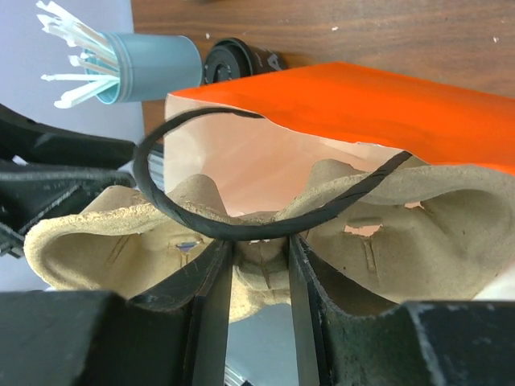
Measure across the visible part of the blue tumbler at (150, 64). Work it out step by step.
Physical size ≈ 10.1 cm
Opposite edges: (149, 99), (151, 34)
Size in the image = √((151 − 149)² + (99 − 34)²) = 65 px
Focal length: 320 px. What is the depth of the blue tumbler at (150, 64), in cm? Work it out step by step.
Distance from the camera = focal length × physical size / size in the image = 320 × 10.1 / 65 = 49.7 cm
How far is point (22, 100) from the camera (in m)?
0.568
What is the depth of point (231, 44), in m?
0.385
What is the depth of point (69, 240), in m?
0.141
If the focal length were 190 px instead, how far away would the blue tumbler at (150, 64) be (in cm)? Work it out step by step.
Distance from the camera = focal length × physical size / size in the image = 190 × 10.1 / 65 = 29.5 cm
